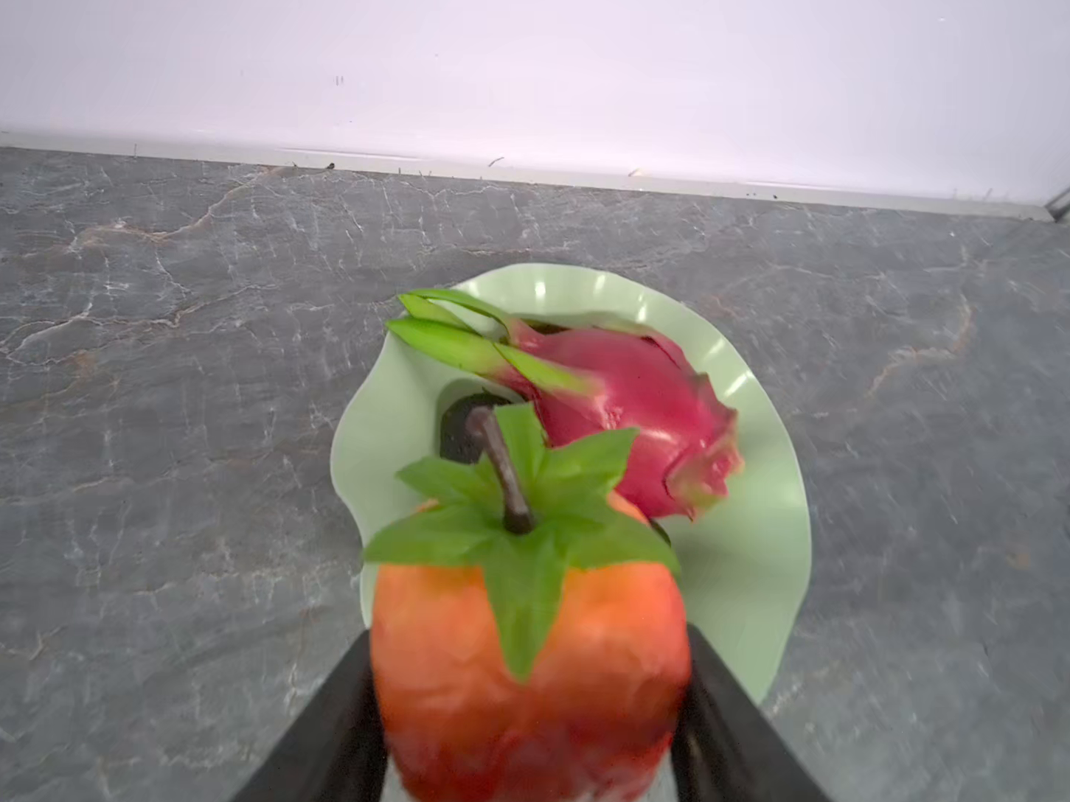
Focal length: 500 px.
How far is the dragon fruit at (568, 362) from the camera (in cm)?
23.6
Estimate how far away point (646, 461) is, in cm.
22.4
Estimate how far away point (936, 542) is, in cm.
32.4
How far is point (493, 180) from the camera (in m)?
0.403
